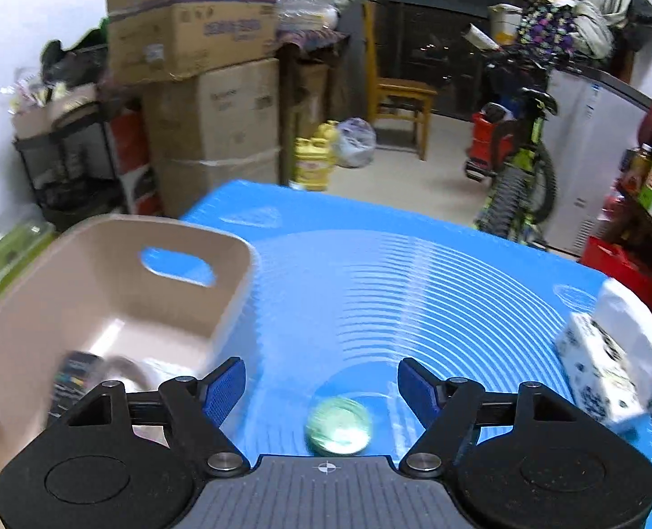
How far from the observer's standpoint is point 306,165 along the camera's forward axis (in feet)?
4.728

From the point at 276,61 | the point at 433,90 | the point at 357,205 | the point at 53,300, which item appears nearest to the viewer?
the point at 53,300

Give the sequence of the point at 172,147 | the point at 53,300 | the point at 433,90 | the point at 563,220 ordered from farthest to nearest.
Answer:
1. the point at 433,90
2. the point at 563,220
3. the point at 172,147
4. the point at 53,300

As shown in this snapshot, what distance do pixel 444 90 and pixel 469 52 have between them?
0.458m

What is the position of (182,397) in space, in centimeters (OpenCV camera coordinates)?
(-3.8, 3.5, 7.8)

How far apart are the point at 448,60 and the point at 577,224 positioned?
213.0cm

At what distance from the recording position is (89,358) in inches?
9.80

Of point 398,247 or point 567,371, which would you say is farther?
point 398,247

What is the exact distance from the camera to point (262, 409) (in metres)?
0.260

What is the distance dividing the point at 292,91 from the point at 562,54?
1.068 meters

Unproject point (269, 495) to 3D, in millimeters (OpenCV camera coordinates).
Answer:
(-10, 38, 46)

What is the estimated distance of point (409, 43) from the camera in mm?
2467

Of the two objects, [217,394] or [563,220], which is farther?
[563,220]

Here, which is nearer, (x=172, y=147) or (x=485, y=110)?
(x=172, y=147)

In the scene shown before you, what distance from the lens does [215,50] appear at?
71.8 cm

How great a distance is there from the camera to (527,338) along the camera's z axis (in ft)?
1.065

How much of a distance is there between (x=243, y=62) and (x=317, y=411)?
0.979m

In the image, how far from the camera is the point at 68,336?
0.250 meters

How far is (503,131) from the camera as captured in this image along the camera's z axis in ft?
4.293

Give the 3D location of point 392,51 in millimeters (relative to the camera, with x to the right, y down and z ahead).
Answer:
(587, -1937, 2547)

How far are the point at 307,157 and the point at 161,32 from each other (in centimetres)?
90.0

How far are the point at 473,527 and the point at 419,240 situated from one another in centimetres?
44.0

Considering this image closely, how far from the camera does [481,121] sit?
1.770 metres
